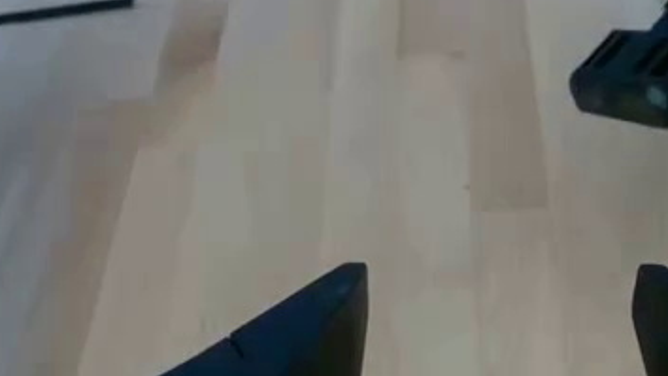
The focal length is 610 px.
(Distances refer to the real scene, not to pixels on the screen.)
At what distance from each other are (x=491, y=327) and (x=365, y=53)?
22.4cm

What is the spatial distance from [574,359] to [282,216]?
0.199 metres

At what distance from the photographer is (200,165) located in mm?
441

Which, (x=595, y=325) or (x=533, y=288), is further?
(x=533, y=288)

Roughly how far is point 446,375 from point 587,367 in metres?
0.075

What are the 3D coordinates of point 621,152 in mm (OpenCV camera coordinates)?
(177, -22, 352)

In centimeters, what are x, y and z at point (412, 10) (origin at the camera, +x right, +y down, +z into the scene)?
(6.0, -13.4, 46.0)

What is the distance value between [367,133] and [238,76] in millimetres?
119

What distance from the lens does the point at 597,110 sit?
0.240 metres

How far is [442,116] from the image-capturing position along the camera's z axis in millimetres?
403

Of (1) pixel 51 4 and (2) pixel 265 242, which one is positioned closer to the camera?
(2) pixel 265 242

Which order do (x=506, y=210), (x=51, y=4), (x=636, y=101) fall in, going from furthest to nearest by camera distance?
(x=51, y=4)
(x=506, y=210)
(x=636, y=101)

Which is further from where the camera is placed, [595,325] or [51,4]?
[51,4]

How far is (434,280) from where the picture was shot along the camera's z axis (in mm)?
348

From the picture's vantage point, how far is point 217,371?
0.071 metres

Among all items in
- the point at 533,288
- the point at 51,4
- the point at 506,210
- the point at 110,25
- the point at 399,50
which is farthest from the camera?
the point at 51,4

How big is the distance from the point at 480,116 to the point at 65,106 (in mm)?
318

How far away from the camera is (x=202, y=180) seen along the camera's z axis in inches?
17.06

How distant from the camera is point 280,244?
1.282ft

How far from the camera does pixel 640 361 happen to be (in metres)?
0.291

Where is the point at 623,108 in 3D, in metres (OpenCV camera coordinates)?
(0.115, -0.032, 0.227)

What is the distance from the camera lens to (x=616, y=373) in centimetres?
29.3

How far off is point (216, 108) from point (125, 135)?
0.069 metres
